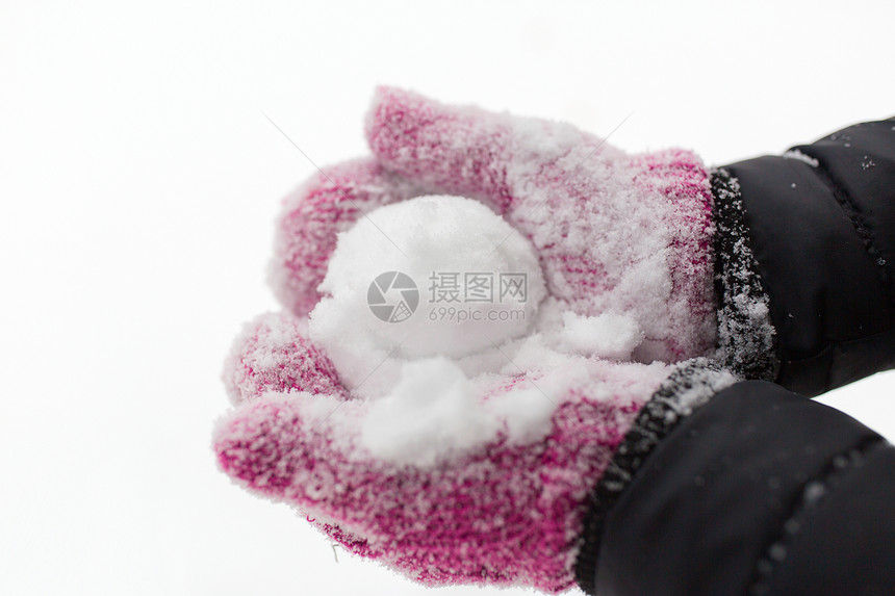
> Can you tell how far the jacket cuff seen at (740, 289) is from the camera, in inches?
10.9in.
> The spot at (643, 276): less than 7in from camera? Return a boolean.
False
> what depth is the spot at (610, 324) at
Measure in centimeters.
27.7cm.
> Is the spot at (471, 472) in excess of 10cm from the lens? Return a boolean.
True
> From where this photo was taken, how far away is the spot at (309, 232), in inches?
12.8in.
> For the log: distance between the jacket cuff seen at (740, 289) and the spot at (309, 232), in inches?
7.4in.
